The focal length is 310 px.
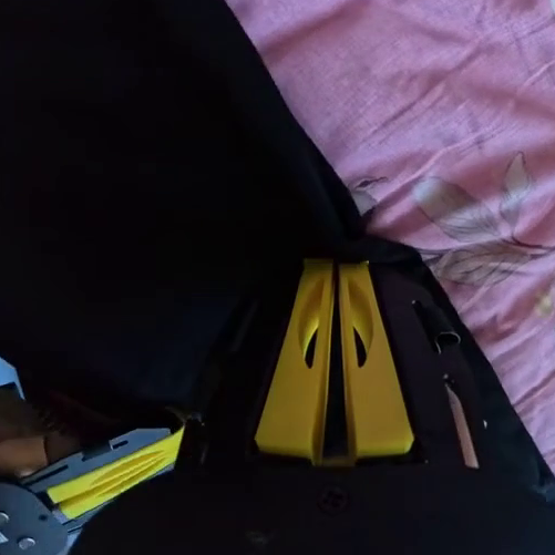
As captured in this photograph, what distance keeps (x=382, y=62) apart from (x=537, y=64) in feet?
0.348

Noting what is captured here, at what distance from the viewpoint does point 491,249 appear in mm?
175

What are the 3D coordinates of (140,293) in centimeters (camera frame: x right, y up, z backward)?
(-8.8, -1.1, -19.0)

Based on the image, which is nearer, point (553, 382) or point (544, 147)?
point (544, 147)

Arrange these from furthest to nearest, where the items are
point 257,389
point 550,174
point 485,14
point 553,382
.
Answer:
point 553,382 → point 550,174 → point 485,14 → point 257,389

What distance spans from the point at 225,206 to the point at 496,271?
0.602ft

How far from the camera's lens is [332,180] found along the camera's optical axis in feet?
0.545

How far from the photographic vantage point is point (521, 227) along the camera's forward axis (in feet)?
0.541

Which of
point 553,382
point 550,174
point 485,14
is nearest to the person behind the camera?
point 485,14

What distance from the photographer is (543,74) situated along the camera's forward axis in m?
0.120

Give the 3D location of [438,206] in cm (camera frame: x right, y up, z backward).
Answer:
(9.7, 4.3, -16.9)

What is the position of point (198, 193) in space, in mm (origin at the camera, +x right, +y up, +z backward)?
(-44, 45, -165)

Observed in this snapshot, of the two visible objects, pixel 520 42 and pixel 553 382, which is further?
pixel 553 382

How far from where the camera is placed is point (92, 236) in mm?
175

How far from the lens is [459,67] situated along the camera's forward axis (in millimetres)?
131

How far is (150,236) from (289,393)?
0.460ft

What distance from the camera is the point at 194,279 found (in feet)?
0.606

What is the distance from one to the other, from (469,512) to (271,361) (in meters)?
0.056

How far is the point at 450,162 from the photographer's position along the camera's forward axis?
0.155m

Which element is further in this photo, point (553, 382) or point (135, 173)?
point (553, 382)

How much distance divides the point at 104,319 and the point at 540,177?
0.996ft

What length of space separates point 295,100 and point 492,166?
0.125m

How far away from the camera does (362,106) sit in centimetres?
14.9
